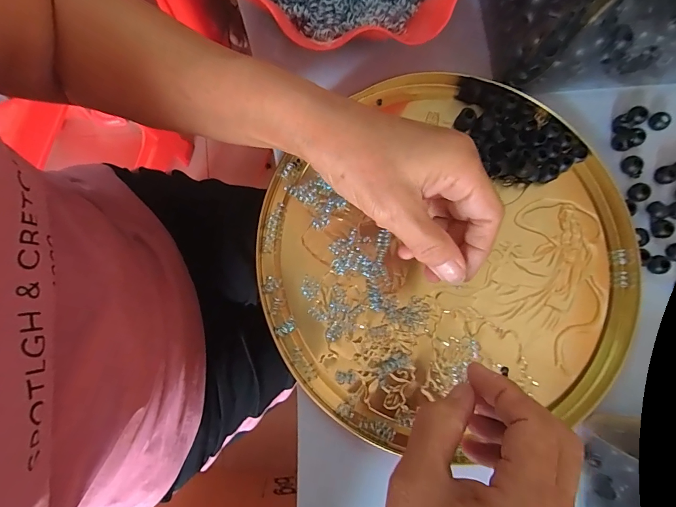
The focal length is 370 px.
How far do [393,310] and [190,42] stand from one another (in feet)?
0.758

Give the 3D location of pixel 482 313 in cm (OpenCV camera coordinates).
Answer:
(11.4, 4.7, 29.4)

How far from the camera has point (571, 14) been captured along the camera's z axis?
0.870 feet

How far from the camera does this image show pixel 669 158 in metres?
0.328

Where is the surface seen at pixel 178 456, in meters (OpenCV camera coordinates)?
(-0.152, 0.193, 0.355)

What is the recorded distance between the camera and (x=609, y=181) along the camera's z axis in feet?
1.043

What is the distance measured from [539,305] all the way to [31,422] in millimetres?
337

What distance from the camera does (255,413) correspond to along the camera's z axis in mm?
426

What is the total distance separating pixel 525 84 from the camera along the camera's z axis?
31.1cm

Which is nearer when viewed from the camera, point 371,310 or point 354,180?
point 354,180

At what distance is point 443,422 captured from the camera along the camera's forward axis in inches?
7.48

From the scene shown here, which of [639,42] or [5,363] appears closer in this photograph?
[5,363]

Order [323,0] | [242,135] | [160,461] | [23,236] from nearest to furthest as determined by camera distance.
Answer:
[23,236]
[242,135]
[323,0]
[160,461]

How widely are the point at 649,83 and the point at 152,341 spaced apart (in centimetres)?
47.5

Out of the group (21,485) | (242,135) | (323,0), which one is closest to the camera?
(21,485)

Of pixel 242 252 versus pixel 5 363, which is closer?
pixel 5 363

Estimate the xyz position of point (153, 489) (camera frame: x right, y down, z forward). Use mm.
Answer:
(-170, 218, 345)

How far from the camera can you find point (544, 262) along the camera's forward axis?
30.5cm

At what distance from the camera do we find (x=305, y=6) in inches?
11.09

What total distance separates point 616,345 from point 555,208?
0.120 m

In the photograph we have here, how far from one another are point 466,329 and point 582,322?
96mm

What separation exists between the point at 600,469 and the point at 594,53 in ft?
0.984

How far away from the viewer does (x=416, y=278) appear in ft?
0.972
